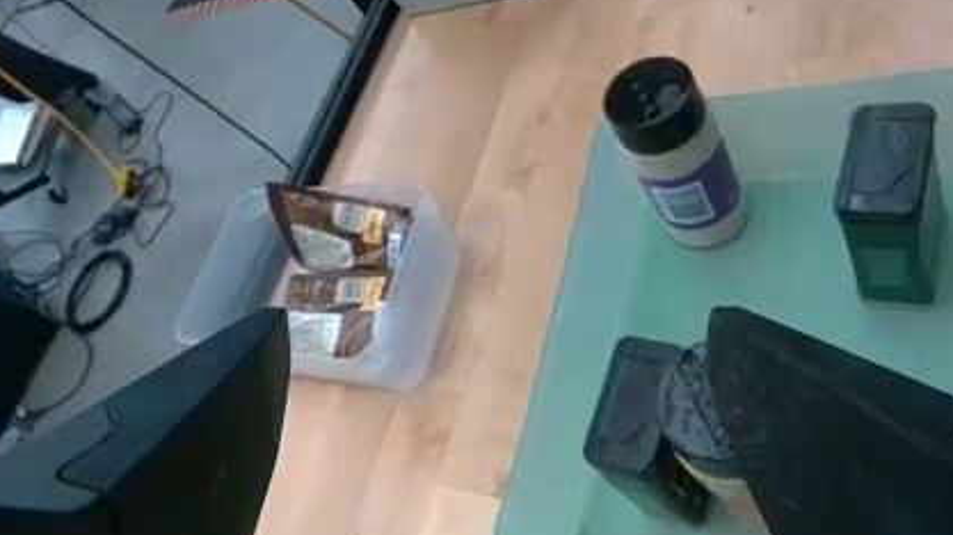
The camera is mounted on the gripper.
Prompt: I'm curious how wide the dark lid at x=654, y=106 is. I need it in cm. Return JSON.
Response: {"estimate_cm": 4.1}

